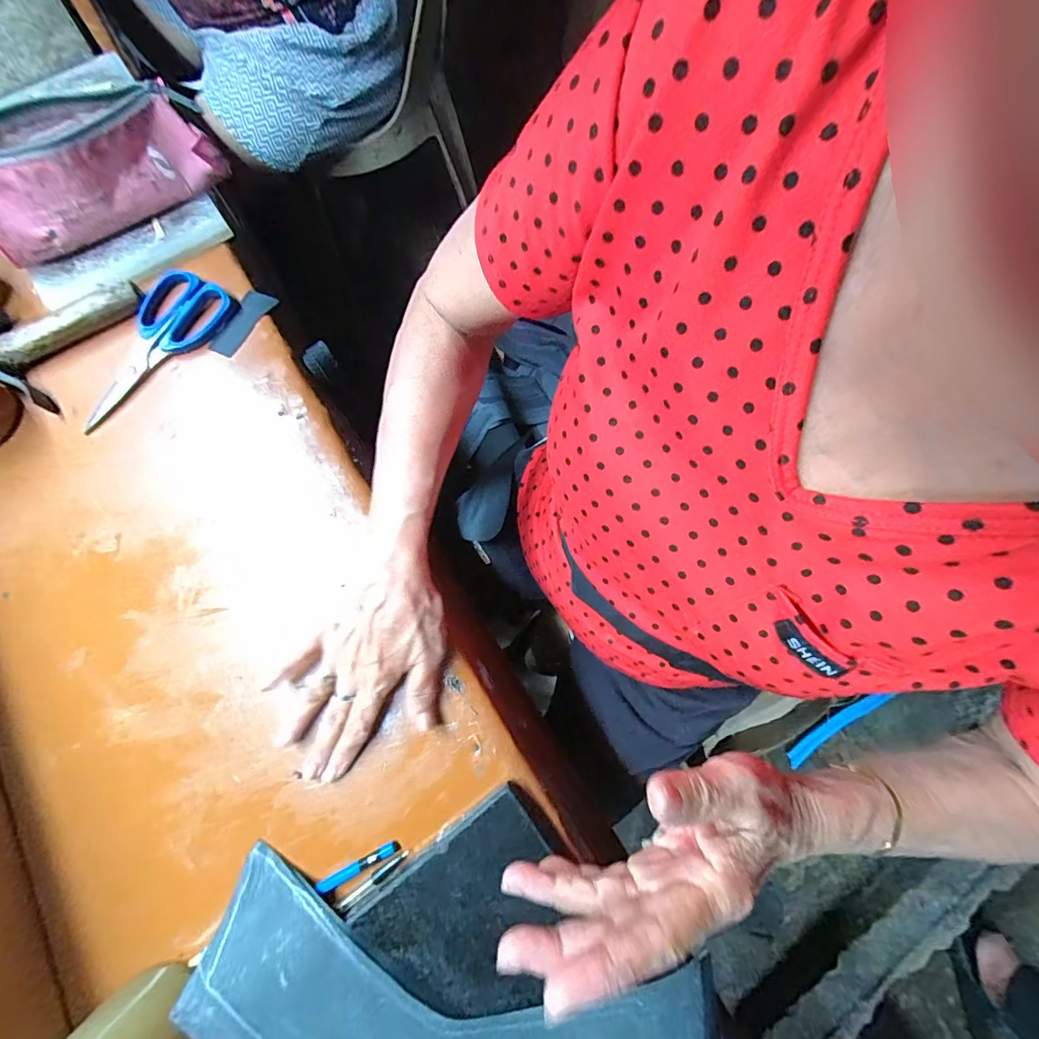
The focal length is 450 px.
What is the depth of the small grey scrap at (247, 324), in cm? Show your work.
Edge pixels: (267, 294), (215, 352)
Actual size parallel to the image plane ≈ 7.4 cm
Size in the image = √((267 - 215)² + (352 - 294)²) = 78 px
Distance = focal length · actual size / size in the image = 450 · 7.4 / 78 = 42.7 cm
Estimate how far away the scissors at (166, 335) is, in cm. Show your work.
Edge pixels: (226, 290), (84, 432)
Actual size parallel to the image plane ≈ 18.4 cm
Size in the image = √((226 - 84)² + (432 - 290)²) = 201 px
Distance = focal length · actual size / size in the image = 450 · 18.4 / 201 = 41.2 cm
